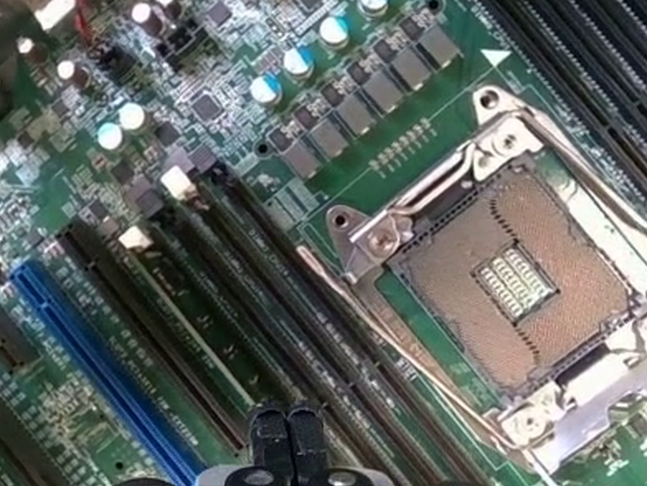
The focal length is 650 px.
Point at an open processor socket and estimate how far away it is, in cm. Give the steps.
Position in the image: (517, 280)
Edges: (427, 172), (639, 396)
Size in pixels = sqrt((639 - 427)^2 + (396 - 172)^2) = 308 px
True size ≈ 8.6 cm
Distance = focal length * true size / size in pixels = 650 * 8.6 / 308 = 18.1 cm
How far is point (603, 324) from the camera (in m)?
0.190
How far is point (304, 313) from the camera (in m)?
0.200
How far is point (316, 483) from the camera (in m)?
0.113
